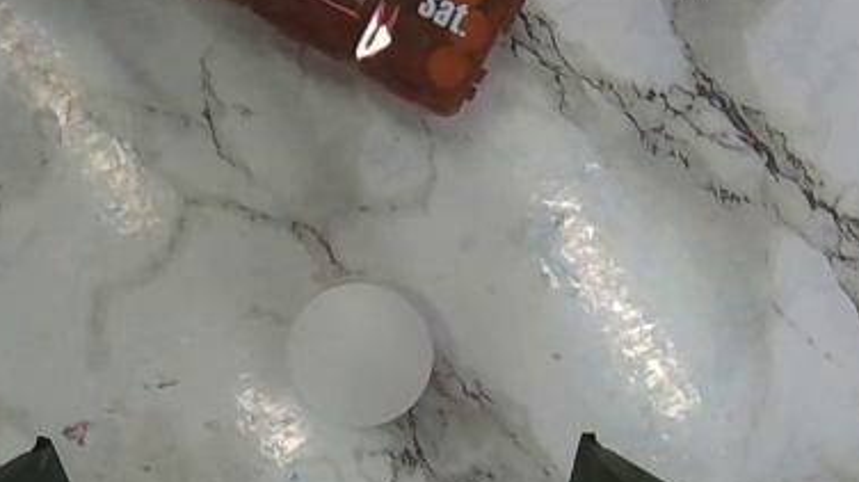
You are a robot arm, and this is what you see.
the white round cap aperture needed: 0.038 m
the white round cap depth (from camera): 0.236 m
